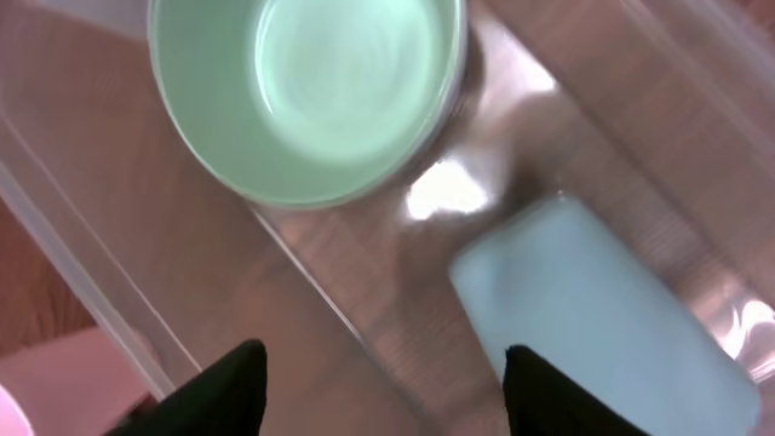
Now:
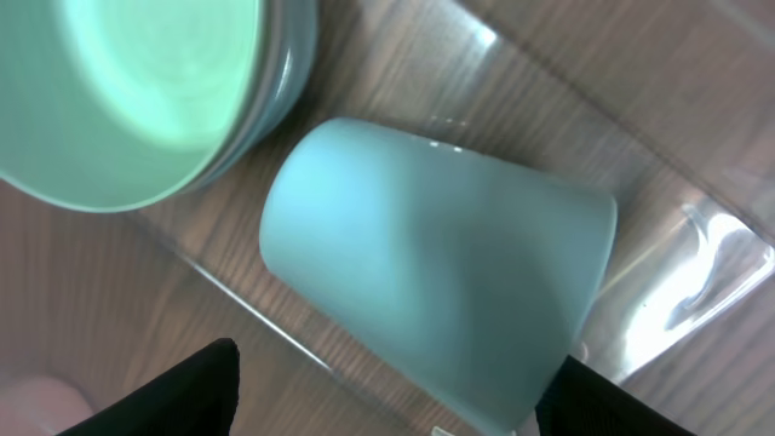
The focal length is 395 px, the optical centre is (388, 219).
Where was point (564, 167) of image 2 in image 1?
[623, 238]
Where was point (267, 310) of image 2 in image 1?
[342, 305]
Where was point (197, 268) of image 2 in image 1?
[291, 256]
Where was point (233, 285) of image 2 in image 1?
[317, 277]
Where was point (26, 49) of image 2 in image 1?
[223, 65]
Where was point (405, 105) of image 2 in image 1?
[501, 163]
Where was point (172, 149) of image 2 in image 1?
[314, 161]
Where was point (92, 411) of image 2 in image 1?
[158, 359]
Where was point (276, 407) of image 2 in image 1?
[325, 389]
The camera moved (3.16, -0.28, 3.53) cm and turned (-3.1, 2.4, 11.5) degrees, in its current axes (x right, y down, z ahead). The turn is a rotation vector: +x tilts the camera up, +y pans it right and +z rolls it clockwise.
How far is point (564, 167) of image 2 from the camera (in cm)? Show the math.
Match in image 1: (623, 238)
Lens distortion: small
Corrected for the turn = (623, 238) rotated by (3.1, -2.4, -11.5) degrees = (599, 172)
Parallax in x = 599 - 564 = 35 px
Pixels from centre = 599 - 388 = 211 px
Depth = (focal length · move right - pixels from centre · move ahead) / parallax = (395 · 3.16 - 211 · 3.53) / 35 = (1248.2 - 744.83) / 35 = 503.37 / 35 = 14.4 cm
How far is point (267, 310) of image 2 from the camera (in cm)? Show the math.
Match in image 1: (342, 305)
Lens distortion: small
Corrected for the turn = (342, 305) rotated by (3.1, -2.4, -11.5) degrees = (342, 292)
Parallax in x = 342 - 267 = 75 px
Pixels from centre = 342 - 388 = -46 px
Depth = (focal length · move right - pixels from centre · move ahead) / parallax = (395 · 3.16 - (-46) · 3.53) / 75 = (1248.2 - (-162.38)) / 75 = 1410.58 / 75 = 18.8 cm
